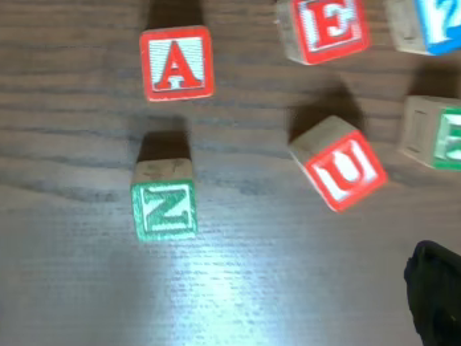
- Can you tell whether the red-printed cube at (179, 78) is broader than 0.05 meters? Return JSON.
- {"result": false}
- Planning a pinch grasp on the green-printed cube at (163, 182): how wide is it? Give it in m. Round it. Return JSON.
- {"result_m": 0.03}
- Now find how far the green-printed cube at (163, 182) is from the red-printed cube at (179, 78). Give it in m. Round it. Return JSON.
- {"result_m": 0.05}
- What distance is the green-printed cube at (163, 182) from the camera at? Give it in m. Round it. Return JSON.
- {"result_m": 0.20}
